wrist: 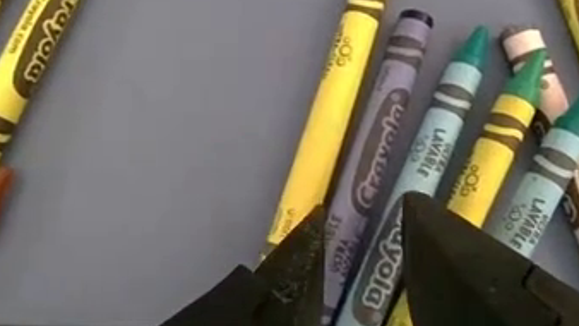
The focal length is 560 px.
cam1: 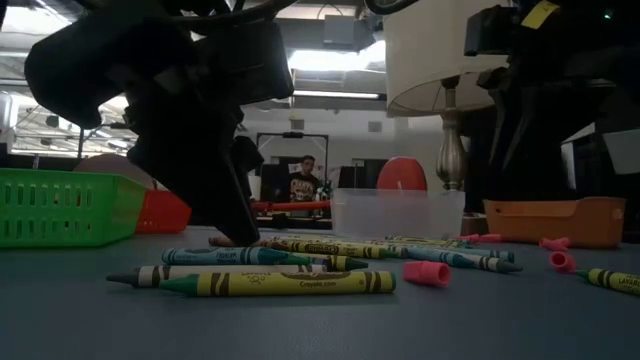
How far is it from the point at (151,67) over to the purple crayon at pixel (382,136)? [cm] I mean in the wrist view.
5.3
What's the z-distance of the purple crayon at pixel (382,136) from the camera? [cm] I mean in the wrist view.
12.0
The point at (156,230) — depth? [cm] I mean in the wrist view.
11.8
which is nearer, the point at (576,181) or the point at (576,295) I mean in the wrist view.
point at (576,295)
